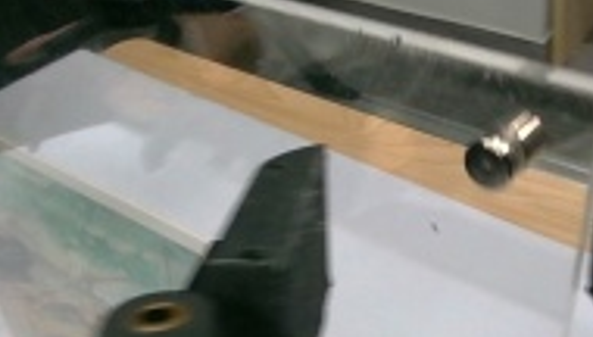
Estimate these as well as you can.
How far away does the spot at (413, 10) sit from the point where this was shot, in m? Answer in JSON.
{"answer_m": 1.590}
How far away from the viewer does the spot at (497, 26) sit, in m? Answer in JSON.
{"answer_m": 1.475}
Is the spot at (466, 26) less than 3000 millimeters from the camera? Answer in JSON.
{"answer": true}
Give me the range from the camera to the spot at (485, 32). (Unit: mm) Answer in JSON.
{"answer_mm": 1508}
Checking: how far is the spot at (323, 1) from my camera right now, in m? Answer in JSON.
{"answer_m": 1.738}
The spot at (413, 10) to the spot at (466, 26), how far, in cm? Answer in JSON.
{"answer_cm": 13.9}
